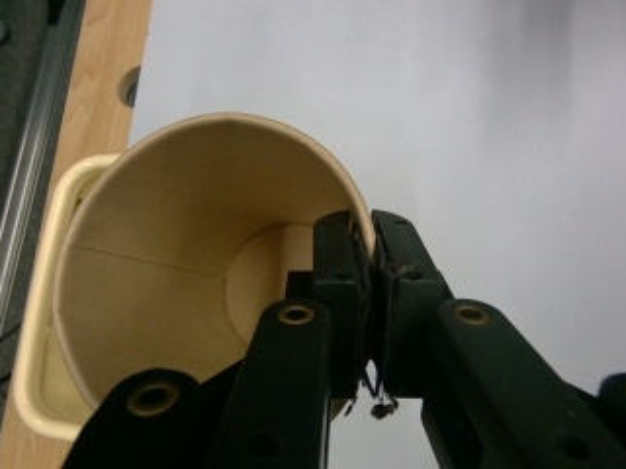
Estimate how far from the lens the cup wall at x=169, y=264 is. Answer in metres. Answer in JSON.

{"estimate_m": 0.165}

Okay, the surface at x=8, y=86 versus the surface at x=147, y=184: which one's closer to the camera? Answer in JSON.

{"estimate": "surface at x=147, y=184"}

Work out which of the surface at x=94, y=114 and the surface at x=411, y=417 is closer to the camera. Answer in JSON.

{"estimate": "surface at x=411, y=417"}

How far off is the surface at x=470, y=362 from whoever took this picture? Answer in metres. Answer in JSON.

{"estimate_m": 0.062}

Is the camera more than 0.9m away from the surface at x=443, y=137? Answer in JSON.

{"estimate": false}

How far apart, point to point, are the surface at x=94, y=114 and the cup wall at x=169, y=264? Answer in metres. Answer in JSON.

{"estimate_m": 0.377}

